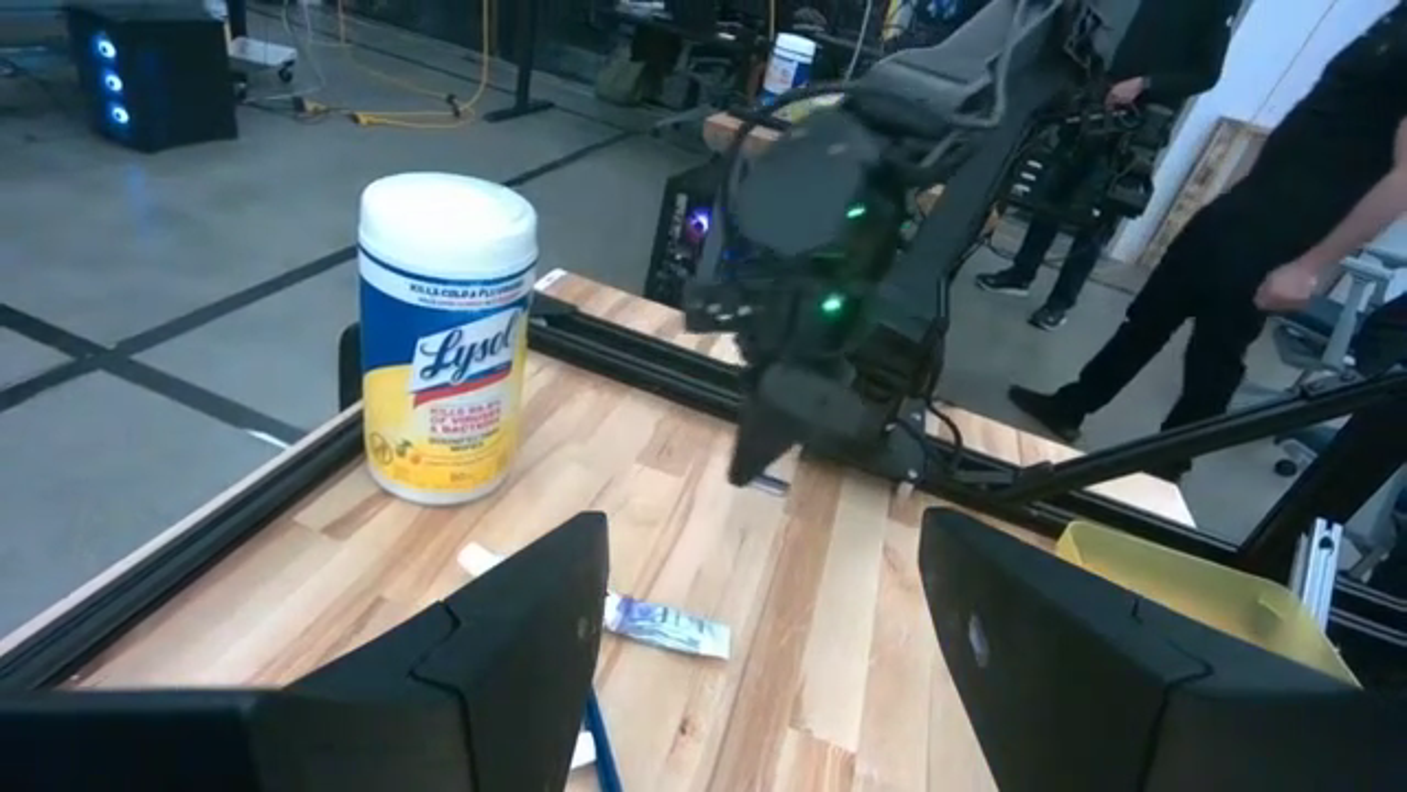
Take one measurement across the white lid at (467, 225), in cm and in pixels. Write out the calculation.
Physical span ~ 10.0 cm
Edge pixels: (362, 217), (535, 231)
Span in the image = sqrt((535 - 362)**2 + (231 - 217)**2) = 174 px
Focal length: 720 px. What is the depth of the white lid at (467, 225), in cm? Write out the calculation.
Depth = focal length * physical span / span in the image = 720 * 10.0 / 174 = 41.4 cm
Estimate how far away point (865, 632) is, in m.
0.510
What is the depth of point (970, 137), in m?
0.405
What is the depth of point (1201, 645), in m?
0.064
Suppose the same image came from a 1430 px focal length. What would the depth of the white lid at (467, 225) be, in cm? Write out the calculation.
Depth = focal length * physical span / span in the image = 1430 * 10.0 / 174 = 82.2 cm
